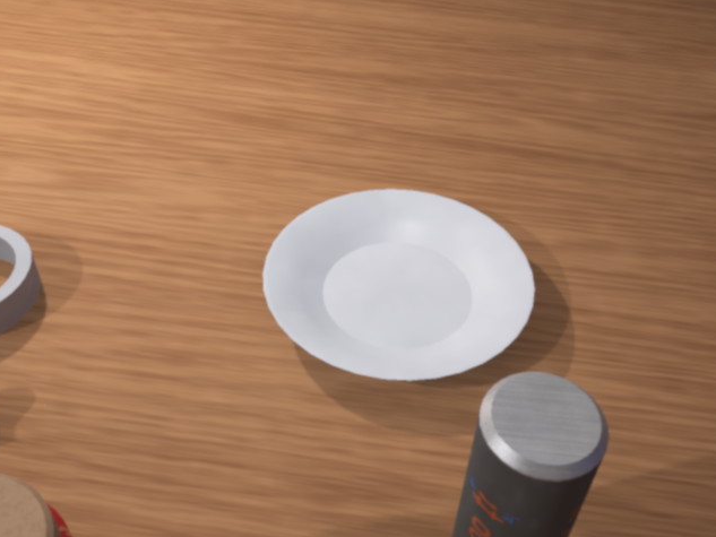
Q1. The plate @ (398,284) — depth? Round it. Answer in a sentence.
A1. Looking through the camera, the plate @ (398,284) is about 55 cm away.

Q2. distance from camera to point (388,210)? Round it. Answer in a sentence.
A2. Point (388,210) appears at a camera distance of 59 cm.

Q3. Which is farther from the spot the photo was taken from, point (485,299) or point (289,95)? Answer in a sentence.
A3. From the camera's viewpoint, the farther of point (485,299) and point (289,95) is point (289,95).

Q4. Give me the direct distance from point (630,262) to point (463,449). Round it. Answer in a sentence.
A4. The segment joining point (630,262) and point (463,449) has a length of 22 cm.

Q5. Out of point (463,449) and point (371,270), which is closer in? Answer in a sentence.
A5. Depth-wise, of point (463,449) and point (371,270), the nearer is point (463,449).

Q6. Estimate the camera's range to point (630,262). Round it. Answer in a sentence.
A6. Point (630,262) sits 58 cm from the camera.

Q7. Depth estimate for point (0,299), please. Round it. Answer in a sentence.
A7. The distance between the lens and point (0,299) is 50 cm.

